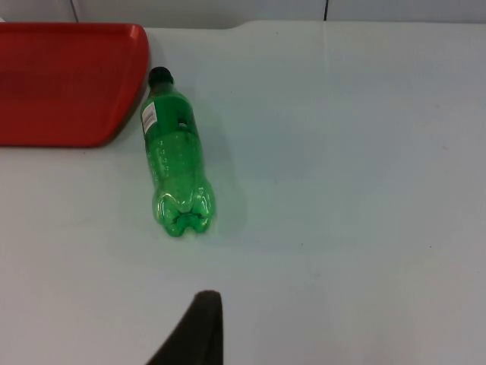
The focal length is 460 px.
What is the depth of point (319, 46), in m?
0.69
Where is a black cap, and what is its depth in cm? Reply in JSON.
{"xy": [159, 74], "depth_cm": 58.1}
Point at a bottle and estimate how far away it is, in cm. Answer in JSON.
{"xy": [183, 203], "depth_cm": 44.8}
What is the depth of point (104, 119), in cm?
58.7
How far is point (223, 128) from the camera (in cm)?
58.0
